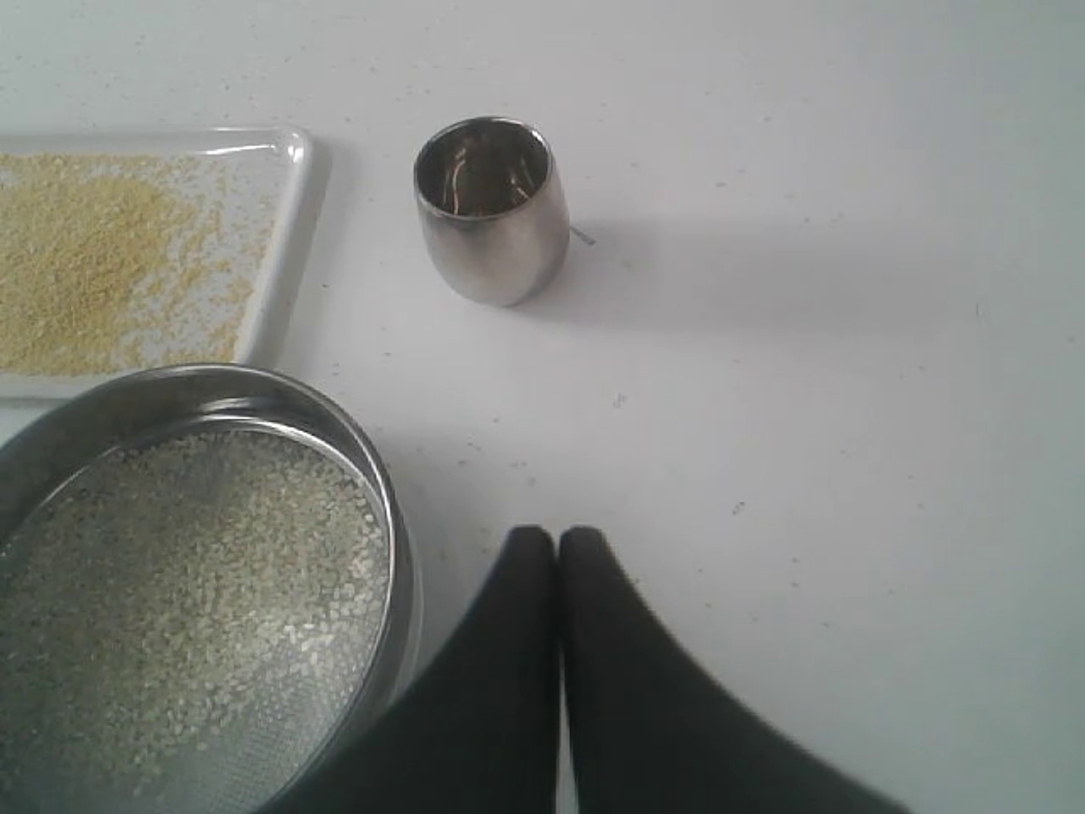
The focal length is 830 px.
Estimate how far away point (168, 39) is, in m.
0.600
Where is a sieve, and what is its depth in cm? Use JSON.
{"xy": [166, 445], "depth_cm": 35.5}
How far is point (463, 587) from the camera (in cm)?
36.6
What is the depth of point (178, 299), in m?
0.465
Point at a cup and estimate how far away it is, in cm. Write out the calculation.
Pixel: (487, 187)
Opposite edges: (468, 119), (516, 303)
Size in the image = sqrt((516 - 468)**2 + (303 - 119)**2) = 190 px
True size ~ 9.5 cm
Depth = focal length * true size / size in the image = 830 * 9.5 / 190 = 41.5 cm
